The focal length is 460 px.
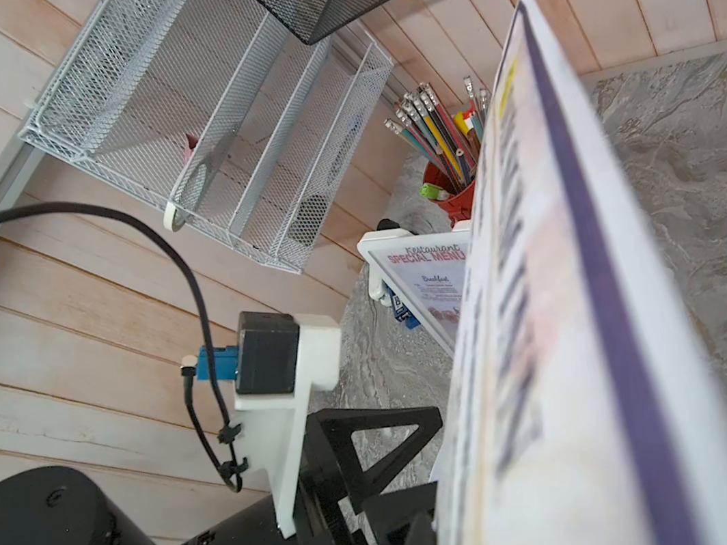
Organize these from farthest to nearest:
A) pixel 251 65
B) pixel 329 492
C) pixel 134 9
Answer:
pixel 251 65, pixel 134 9, pixel 329 492

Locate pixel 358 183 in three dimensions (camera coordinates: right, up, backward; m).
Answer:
(-0.003, 0.140, -0.789)

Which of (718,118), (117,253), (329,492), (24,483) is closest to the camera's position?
(24,483)

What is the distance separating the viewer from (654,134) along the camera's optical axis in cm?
44.7

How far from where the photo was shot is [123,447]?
670mm

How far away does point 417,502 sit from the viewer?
0.675ft

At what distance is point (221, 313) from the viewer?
71.3cm

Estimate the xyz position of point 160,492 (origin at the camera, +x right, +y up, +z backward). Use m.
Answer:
(-0.276, -0.289, -0.698)

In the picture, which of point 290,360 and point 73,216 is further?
point 73,216

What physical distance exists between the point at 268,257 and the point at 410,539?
0.574 metres

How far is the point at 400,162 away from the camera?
2.708 feet

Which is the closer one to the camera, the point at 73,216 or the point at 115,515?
the point at 115,515

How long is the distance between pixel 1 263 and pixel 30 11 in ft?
0.867

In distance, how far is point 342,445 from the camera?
24.5 cm

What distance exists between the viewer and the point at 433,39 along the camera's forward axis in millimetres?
679

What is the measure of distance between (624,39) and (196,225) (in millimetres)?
572

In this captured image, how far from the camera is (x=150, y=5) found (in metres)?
0.542

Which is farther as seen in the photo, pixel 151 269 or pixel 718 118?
pixel 151 269

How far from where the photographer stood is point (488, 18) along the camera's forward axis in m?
0.593

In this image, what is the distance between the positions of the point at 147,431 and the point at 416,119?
1.748ft

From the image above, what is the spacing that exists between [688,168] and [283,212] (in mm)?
493

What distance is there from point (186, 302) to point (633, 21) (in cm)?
66.3

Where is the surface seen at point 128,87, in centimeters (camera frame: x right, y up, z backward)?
(-23.0, 17.4, -51.3)
